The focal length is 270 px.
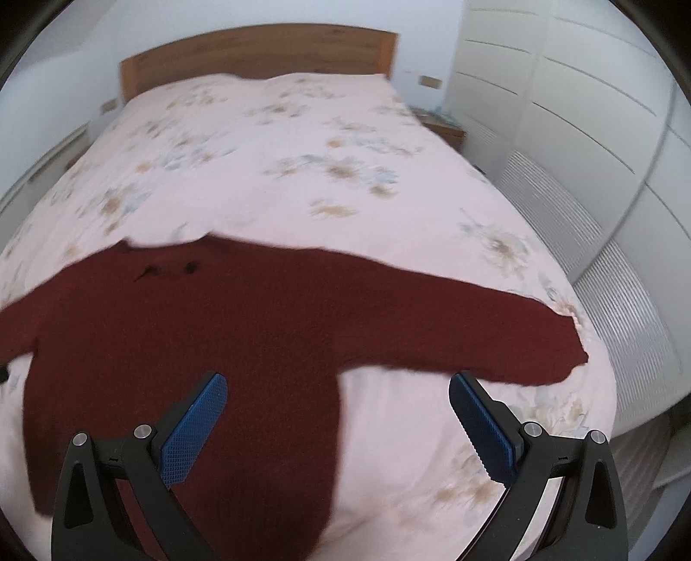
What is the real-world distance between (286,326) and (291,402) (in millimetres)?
86

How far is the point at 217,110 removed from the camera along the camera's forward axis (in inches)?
32.94

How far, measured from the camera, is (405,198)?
50.4 centimetres

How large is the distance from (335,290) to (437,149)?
721mm

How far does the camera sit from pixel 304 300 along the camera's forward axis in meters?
0.312

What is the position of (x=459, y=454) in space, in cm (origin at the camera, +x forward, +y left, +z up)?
(23.0, -12.9, -17.4)

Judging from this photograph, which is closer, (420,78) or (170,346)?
(170,346)

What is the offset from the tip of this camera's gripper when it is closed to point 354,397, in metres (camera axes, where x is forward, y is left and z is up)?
(0.136, -0.014, -0.073)

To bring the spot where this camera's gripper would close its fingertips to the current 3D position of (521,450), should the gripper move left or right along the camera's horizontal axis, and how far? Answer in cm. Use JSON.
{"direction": "right", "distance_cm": 5.2}

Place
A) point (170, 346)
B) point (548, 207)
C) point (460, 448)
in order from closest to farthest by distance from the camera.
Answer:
point (460, 448) → point (170, 346) → point (548, 207)

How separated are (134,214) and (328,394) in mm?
514

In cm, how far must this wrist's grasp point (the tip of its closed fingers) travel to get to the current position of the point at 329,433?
14.1

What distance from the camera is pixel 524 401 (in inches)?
10.56

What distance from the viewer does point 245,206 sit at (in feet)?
1.444

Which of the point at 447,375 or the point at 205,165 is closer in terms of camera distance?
the point at 447,375

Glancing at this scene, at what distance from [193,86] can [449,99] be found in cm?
177.6

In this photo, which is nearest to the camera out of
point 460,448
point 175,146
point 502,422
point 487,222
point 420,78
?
point 502,422

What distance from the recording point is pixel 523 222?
0.544 m

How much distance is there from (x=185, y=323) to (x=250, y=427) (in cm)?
14.6

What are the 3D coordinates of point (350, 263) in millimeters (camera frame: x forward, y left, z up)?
(361, -14, 41)

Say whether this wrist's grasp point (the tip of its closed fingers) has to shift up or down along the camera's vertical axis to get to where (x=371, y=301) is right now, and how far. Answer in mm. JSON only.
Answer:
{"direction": "up", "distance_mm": 26}

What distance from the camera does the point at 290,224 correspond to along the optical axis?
416 mm

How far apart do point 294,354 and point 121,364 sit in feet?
0.728

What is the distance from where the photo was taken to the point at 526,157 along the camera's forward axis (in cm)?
104.9

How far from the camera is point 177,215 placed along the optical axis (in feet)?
1.358

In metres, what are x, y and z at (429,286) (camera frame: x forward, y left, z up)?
(0.355, -0.123, 0.010)
